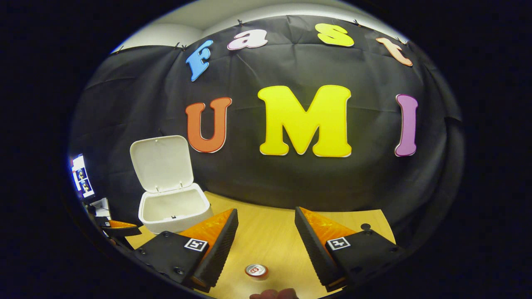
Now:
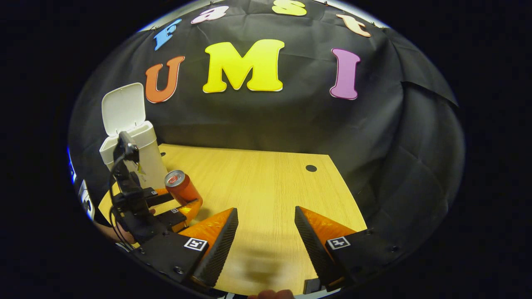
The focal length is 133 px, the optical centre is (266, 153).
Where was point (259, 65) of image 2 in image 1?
[326, 124]
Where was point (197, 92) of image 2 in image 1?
[252, 148]
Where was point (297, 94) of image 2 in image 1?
[365, 159]
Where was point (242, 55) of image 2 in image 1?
[305, 108]
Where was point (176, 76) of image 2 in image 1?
[223, 124]
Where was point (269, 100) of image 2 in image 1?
[337, 166]
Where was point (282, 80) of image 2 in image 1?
[350, 143]
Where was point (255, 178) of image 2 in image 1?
hidden
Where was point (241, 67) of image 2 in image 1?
[305, 126]
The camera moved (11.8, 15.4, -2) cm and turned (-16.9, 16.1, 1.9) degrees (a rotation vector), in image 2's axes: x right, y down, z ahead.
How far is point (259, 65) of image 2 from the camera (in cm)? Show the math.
Match in image 1: (326, 124)
Lens distortion: too large to triangulate
Depth by eye ≈ 43.1 cm
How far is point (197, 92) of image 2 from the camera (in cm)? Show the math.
Match in image 1: (252, 148)
Lens distortion: too large to triangulate
Depth by eye ≈ 49.9 cm
